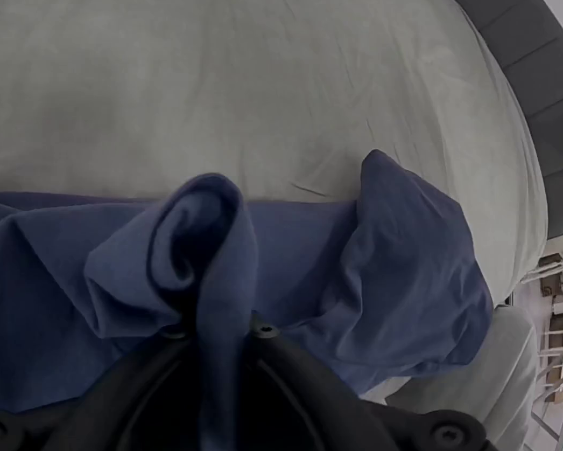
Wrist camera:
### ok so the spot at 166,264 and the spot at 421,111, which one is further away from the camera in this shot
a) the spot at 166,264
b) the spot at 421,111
b)

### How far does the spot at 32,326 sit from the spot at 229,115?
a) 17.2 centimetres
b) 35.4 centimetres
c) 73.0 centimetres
a)

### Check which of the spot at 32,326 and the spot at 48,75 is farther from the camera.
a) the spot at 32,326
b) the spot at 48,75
b)

